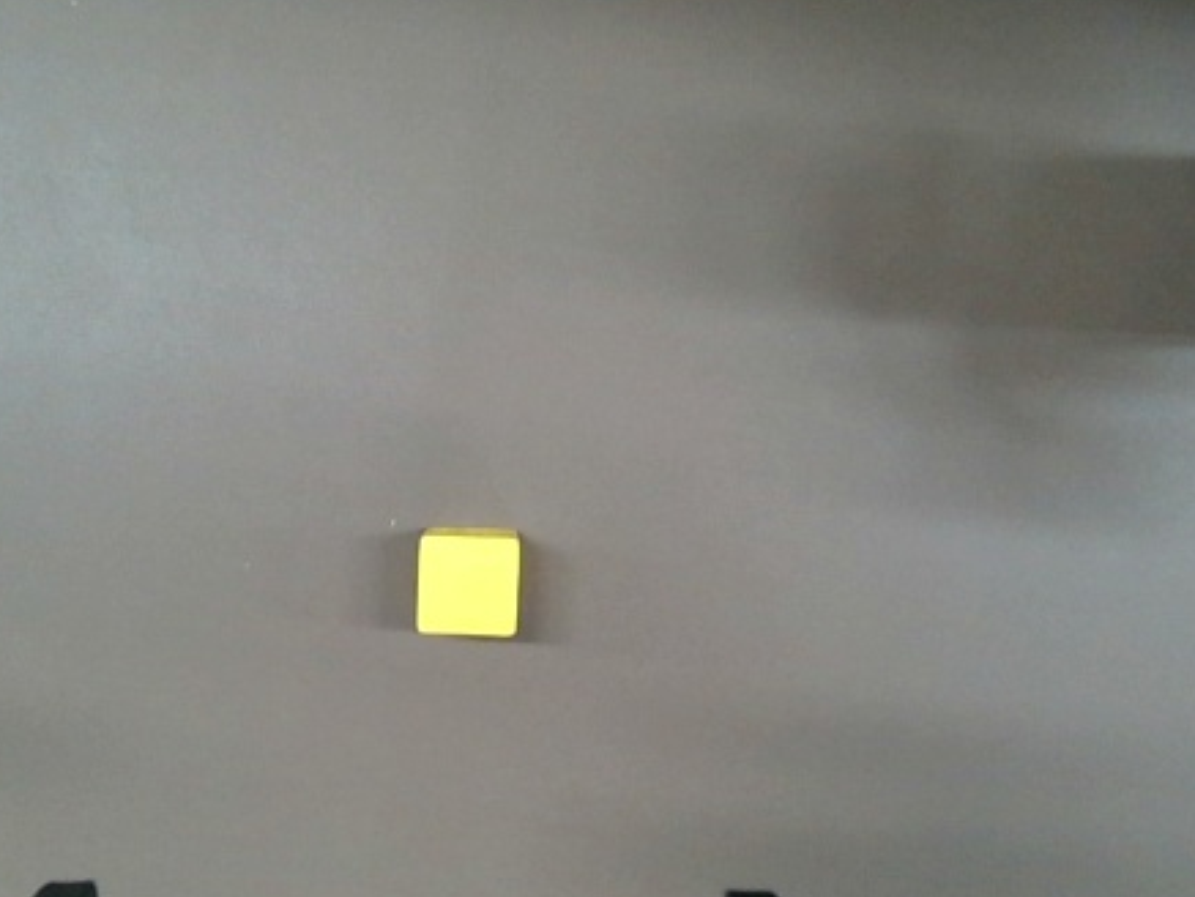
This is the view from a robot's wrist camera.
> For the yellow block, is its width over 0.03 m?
yes
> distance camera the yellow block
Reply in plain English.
The depth is 0.528 m.
